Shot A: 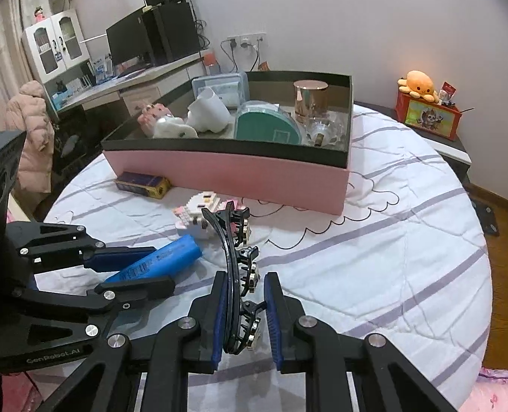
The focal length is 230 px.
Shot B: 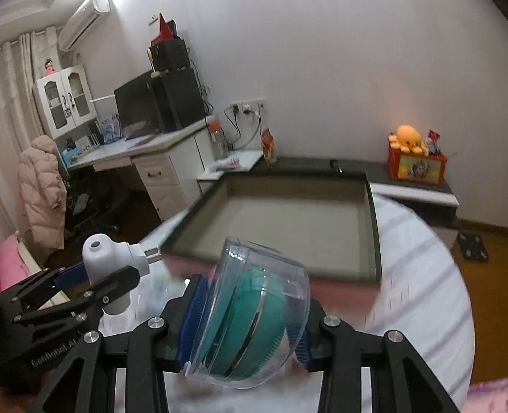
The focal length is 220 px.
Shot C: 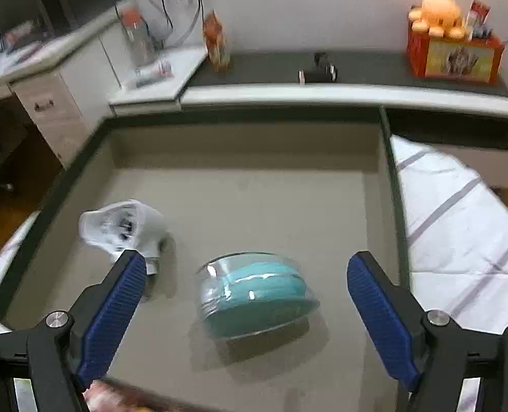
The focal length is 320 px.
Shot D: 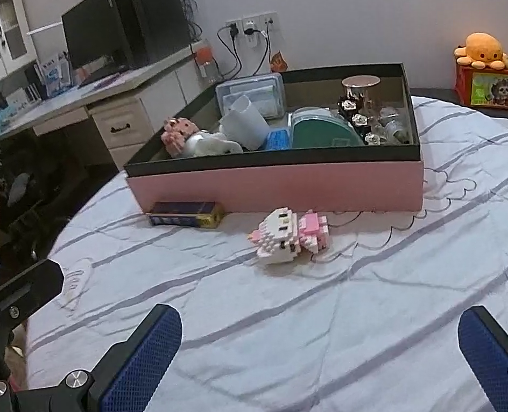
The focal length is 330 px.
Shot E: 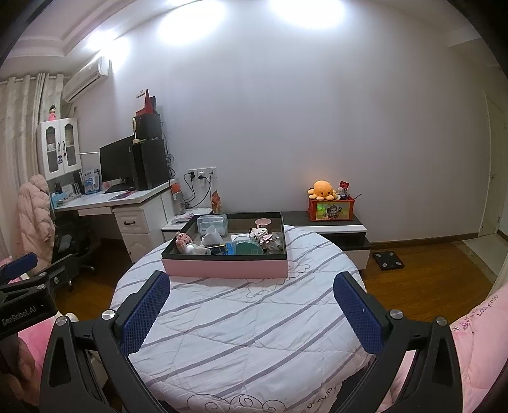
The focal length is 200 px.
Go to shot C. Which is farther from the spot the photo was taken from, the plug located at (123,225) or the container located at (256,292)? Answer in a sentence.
Of the two, the plug located at (123,225) and the container located at (256,292), the farther is the plug.

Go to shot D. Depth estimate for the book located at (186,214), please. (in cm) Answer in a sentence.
The distance from the camera to the book located at (186,214) is 30.5 cm.

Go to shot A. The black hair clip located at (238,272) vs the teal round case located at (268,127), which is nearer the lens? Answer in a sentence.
Checking the black hair clip located at (238,272) against the teal round case located at (268,127), the one with less depth is the black hair clip.

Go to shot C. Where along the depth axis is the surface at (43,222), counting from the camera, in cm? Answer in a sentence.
From where the picture was taken, the surface at (43,222) is about 23.2 cm away.

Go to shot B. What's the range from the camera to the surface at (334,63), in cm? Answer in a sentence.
The camera depth at the surface at (334,63) is 99.7 cm.

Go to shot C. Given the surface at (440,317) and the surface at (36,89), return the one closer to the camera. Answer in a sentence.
Depth-wise, of the surface at (440,317) and the surface at (36,89), the nearer is the surface at (440,317).

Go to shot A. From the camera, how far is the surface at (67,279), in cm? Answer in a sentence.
The range from the camera to the surface at (67,279) is 16.4 cm.

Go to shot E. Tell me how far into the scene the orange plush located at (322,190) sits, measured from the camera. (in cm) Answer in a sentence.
The distance between the lens and the orange plush located at (322,190) is 129.0 cm.

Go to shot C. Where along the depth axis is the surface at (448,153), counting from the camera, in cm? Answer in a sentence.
The distance between the lens and the surface at (448,153) is 89.1 cm.

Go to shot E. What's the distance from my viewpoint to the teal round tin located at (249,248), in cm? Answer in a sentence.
The teal round tin located at (249,248) appears at a camera distance of 44.8 cm.

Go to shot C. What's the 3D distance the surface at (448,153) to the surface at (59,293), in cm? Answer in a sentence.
The actual distance between the surface at (448,153) and the surface at (59,293) is close to 107.3 cm.

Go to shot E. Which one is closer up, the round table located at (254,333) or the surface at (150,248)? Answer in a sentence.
Of the round table located at (254,333) and the surface at (150,248), the lower depth value goes to the round table located at (254,333).

